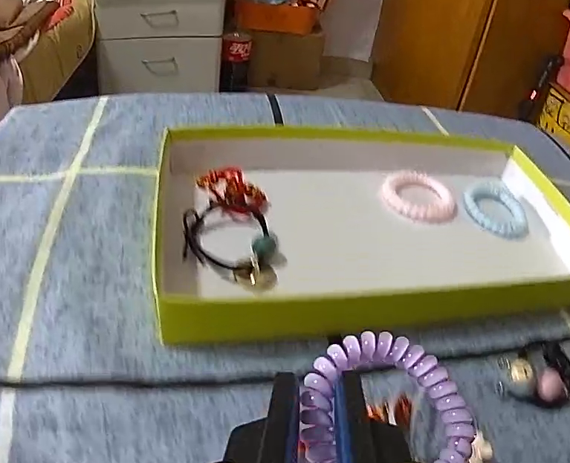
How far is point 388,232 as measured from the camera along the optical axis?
28.4 centimetres

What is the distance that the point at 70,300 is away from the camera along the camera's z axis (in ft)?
0.706

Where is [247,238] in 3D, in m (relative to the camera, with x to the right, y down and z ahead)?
(-0.022, 0.004, 0.265)

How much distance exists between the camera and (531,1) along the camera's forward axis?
89.8 cm

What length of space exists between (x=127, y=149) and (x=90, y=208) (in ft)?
0.238

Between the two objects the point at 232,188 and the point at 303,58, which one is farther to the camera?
the point at 303,58

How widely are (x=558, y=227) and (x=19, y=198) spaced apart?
1.264ft

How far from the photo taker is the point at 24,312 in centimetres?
20.5

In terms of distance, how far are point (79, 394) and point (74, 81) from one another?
53.89 inches

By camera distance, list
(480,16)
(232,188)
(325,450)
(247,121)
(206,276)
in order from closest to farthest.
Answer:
(325,450) < (206,276) < (232,188) < (247,121) < (480,16)

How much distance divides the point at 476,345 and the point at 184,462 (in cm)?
15.9

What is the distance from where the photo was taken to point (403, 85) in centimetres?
146.2

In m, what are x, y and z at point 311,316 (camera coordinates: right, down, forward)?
(0.012, 0.038, 0.204)

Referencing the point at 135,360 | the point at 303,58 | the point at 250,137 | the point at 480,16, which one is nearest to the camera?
the point at 135,360

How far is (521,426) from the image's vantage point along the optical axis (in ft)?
0.613

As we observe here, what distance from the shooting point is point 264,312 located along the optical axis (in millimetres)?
196

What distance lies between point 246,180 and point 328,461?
0.224 meters

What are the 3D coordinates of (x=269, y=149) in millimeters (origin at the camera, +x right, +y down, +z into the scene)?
(-11, -57, 315)

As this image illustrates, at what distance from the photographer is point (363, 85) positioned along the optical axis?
1770 millimetres

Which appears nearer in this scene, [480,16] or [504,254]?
[504,254]

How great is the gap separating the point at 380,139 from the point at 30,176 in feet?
0.846

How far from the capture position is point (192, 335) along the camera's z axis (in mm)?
200
